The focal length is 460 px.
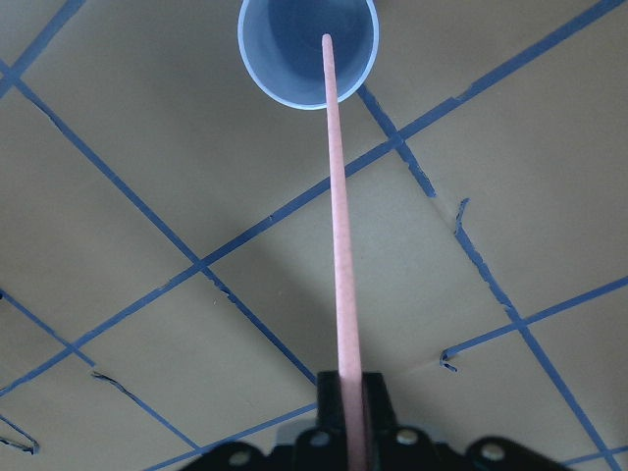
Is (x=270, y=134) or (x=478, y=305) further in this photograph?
(x=478, y=305)

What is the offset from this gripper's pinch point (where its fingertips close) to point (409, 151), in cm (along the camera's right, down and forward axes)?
(6.8, -12.9, 22.8)

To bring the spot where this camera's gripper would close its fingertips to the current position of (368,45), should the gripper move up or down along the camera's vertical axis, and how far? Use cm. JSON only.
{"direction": "up", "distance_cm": 16.8}

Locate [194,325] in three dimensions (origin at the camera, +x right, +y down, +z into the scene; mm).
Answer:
(-141, 104, 531)

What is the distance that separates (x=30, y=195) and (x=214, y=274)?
0.20 metres

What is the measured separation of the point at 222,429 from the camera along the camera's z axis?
633 mm

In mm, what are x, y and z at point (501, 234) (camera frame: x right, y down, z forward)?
(170, -1, 418)

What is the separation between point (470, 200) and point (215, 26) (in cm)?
25.7

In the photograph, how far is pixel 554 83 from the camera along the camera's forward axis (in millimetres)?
345

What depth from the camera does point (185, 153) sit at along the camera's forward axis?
16.34 inches

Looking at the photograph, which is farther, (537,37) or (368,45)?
(537,37)

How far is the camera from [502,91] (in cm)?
35.3

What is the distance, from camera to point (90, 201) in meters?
0.46

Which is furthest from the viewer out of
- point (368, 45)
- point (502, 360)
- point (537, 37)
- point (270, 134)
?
point (502, 360)

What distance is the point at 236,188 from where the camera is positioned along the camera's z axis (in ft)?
1.40

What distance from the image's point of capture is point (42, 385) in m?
0.63

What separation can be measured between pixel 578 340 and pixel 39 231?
0.58 m

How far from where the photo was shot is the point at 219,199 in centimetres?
43.7

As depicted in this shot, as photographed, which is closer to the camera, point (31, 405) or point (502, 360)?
point (502, 360)

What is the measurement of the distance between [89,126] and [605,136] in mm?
439

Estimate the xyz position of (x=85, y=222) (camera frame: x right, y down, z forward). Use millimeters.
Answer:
(-238, -14, 471)

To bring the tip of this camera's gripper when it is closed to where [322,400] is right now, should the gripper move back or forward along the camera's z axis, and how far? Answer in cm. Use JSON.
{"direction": "back", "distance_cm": 2.3}

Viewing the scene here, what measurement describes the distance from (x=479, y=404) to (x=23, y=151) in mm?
561

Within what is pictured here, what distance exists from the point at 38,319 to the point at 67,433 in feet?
0.78

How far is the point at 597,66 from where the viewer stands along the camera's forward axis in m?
0.34

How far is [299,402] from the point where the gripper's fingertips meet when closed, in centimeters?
45.0

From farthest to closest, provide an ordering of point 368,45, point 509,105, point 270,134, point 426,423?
point 426,423, point 270,134, point 509,105, point 368,45
